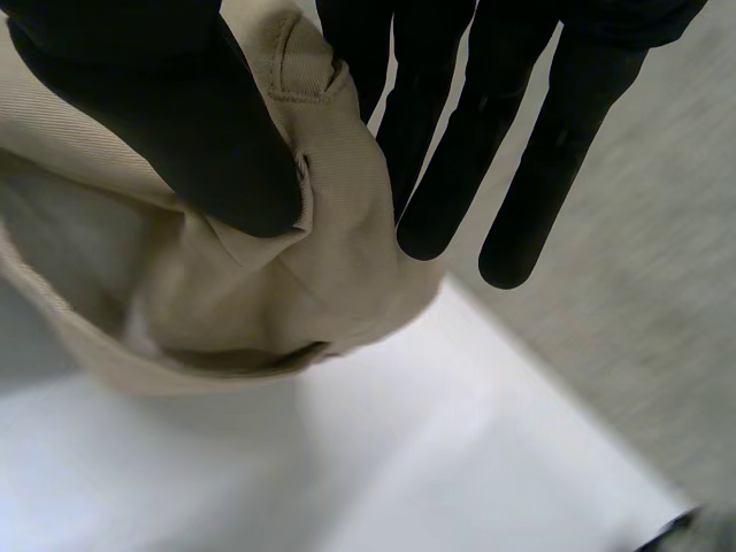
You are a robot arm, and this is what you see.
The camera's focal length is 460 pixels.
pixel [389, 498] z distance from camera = 326mm
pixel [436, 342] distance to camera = 520mm
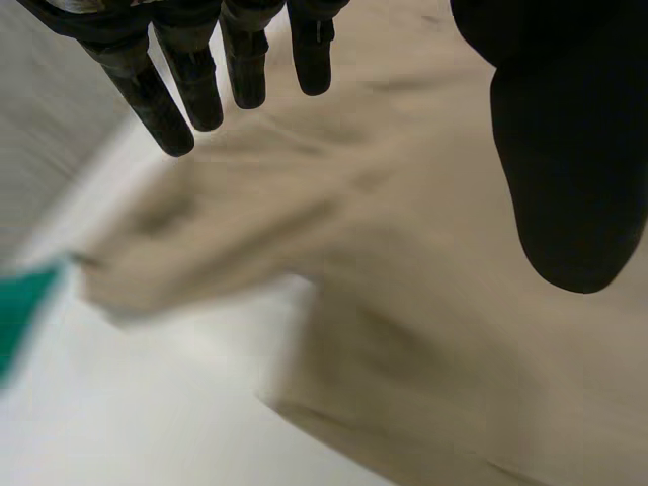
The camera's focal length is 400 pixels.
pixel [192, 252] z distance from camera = 392mm
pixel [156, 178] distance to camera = 514mm
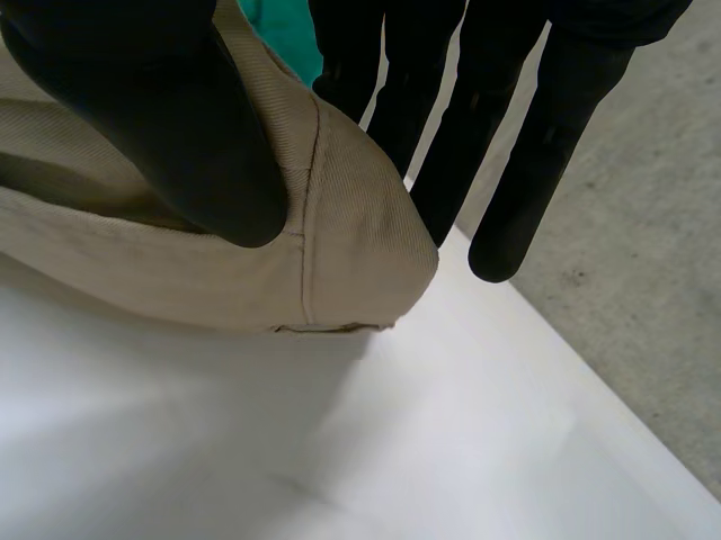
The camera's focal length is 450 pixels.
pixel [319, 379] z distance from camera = 255mm
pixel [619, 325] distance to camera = 570mm
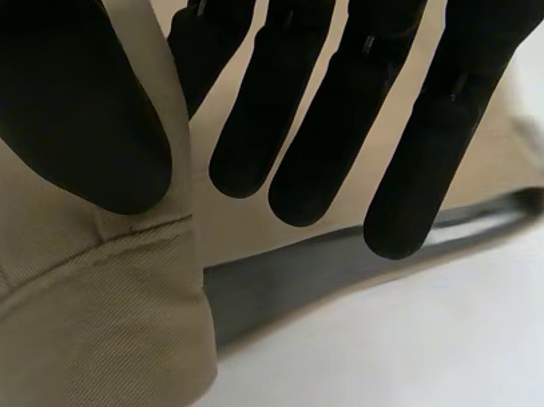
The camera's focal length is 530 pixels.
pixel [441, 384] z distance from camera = 246mm
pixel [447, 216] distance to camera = 289mm
